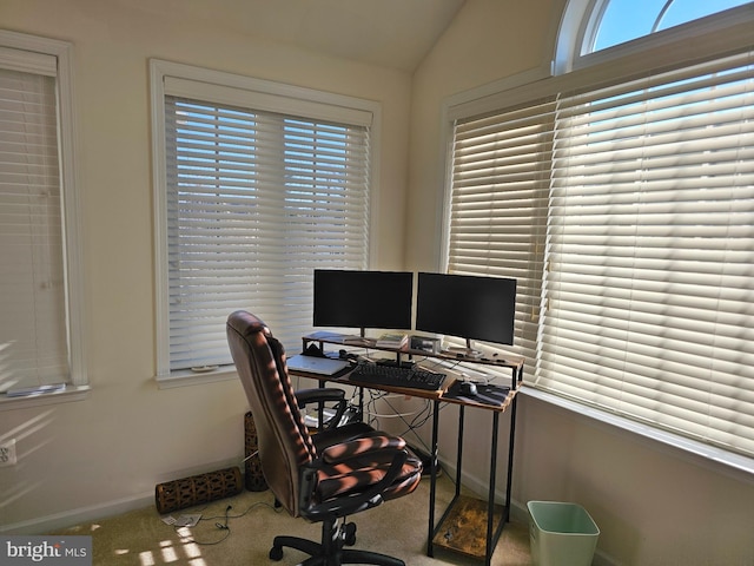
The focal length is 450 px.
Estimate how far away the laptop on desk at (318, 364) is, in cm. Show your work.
Edges: (286, 359), (350, 366)
Real size ≈ 33.9 cm
Size in the image = √((350 - 286)² + (366 - 359)²) = 64 px
Distance from the camera = focal length · real size / size in the image = 450 · 33.9 / 64 = 238.4 cm
